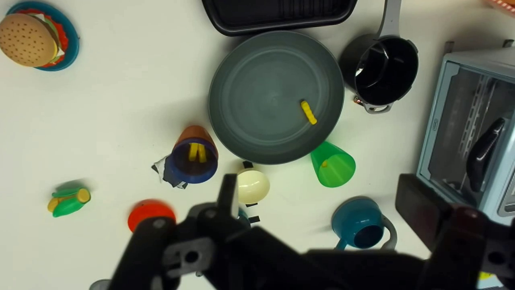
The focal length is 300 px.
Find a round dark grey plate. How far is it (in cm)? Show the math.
Pixel: (265, 88)
Opposite edges: (223, 143), (328, 51)
Span in pixels = √((328 - 223)² + (143 - 51)²) = 140 px
Real span ≈ 24.6 cm
Distance = focal length × real span / span in pixels = 300 × 24.6 / 140 = 52.7 cm
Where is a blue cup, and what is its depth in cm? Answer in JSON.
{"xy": [195, 175], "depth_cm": 49.1}
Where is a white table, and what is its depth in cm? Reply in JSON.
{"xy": [100, 109], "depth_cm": 50.9}
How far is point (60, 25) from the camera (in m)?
0.429
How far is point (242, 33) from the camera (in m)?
0.471
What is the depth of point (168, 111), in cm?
53.2
